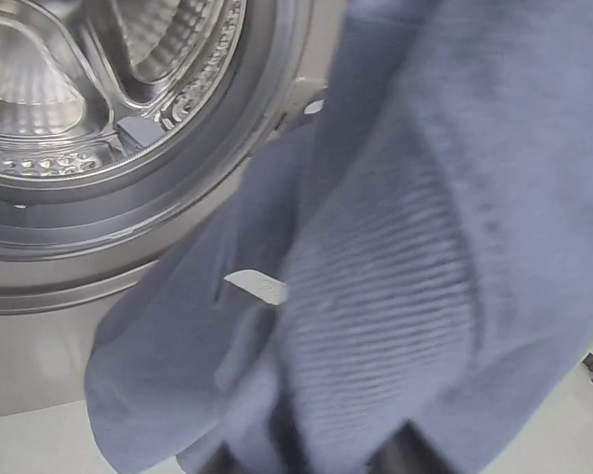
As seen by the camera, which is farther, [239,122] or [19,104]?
[19,104]

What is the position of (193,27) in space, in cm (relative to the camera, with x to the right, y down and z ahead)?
(-16.6, -32.3, 49.2)

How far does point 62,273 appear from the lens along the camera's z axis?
284 mm

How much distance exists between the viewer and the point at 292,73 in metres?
0.296

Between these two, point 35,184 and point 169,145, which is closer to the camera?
point 35,184

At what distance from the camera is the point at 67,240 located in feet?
0.879

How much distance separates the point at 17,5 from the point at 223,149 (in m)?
0.334

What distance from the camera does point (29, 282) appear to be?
0.871 ft

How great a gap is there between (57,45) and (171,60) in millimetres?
179

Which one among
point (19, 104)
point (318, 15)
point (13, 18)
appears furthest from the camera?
point (19, 104)

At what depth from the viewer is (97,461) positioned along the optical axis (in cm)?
40.3

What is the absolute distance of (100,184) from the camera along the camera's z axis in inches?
12.53

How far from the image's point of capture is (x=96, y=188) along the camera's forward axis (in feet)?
1.034

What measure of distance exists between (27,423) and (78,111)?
0.440 metres

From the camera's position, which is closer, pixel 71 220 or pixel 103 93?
pixel 71 220

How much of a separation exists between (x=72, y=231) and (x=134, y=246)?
63mm

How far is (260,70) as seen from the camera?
277mm

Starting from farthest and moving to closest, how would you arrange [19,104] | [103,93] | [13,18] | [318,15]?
1. [103,93]
2. [19,104]
3. [13,18]
4. [318,15]

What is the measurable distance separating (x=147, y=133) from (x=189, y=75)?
121 millimetres

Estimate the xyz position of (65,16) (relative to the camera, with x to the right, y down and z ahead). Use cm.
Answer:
(-29.9, -27.1, 35.7)

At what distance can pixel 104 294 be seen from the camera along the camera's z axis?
329 millimetres

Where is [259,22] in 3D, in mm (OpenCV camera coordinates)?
(-31, -171, 255)

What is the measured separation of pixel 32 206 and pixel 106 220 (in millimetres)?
74
